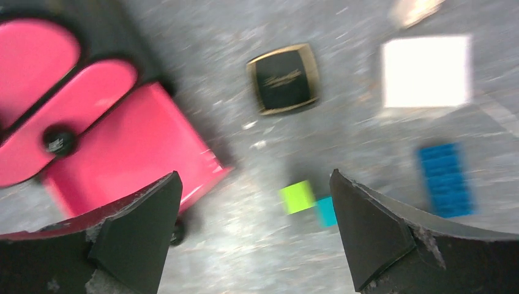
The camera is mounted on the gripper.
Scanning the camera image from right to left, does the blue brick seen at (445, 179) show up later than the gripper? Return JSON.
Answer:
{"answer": "no"}
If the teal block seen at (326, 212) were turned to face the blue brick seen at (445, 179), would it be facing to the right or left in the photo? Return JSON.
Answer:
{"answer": "right"}
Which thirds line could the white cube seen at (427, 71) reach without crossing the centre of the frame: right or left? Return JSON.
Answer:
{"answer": "right"}
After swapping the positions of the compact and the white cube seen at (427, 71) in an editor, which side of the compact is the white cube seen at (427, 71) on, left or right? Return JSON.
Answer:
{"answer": "left"}
